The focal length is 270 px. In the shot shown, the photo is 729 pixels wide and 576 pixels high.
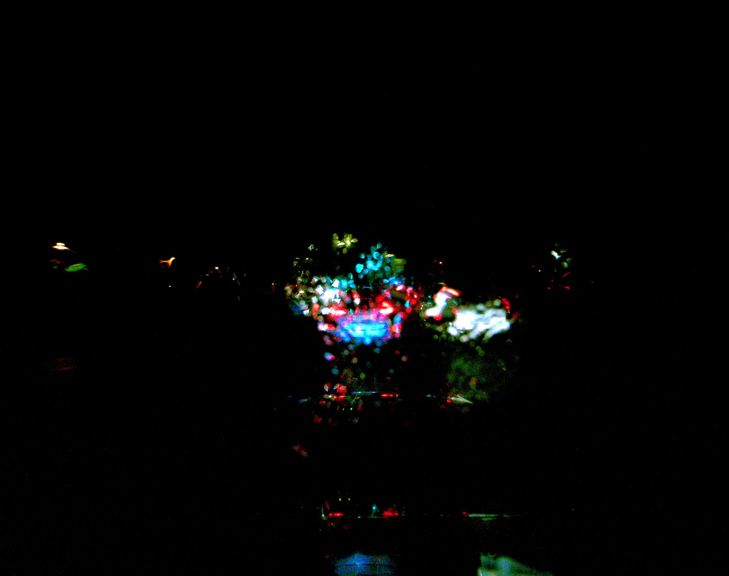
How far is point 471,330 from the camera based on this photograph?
22.6 feet

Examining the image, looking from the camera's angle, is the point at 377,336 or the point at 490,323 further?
the point at 490,323

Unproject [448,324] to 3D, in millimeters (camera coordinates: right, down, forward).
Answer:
(2020, 956, 6955)

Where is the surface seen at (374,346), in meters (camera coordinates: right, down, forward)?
(0.11, 1.33, 6.12)

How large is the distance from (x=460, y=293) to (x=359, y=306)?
2643 mm

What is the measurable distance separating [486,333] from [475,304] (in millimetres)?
763

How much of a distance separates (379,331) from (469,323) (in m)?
2.42

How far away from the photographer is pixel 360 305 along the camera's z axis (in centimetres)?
627

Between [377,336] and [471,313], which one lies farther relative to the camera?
[471,313]

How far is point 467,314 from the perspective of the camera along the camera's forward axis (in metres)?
6.91

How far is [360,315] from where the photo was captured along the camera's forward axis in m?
6.24

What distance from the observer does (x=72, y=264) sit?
10011 millimetres

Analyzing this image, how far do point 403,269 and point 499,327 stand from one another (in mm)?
36807

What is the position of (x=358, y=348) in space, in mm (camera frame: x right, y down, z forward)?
(-244, 1382, 6143)

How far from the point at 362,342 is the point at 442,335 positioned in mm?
2417

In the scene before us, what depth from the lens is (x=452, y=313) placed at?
22.8 feet

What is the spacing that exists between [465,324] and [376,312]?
237cm

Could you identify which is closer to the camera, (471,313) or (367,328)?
(367,328)

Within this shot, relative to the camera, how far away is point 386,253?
4343cm

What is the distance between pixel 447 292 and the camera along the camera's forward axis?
702 cm

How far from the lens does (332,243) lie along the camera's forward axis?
17252 millimetres
